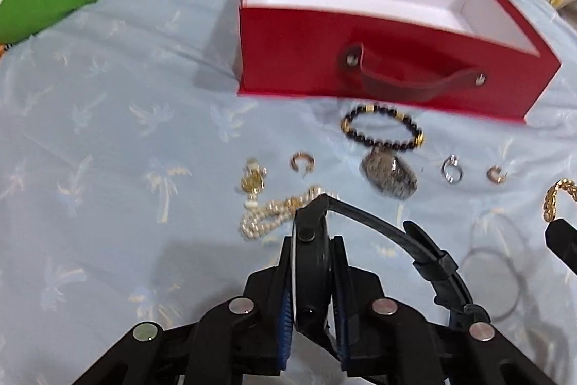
[request] If the photo is cropped starting at the upper edge, would the silver watch @ (388, 167) be removed before the black watch @ (310, 265)?
A. no
B. yes
[reply] B
[request] Which direction, left or right, would you tug the silver watch @ (388, 167) to get it nearer the middle of the image?
A. left
B. right
[reply] A
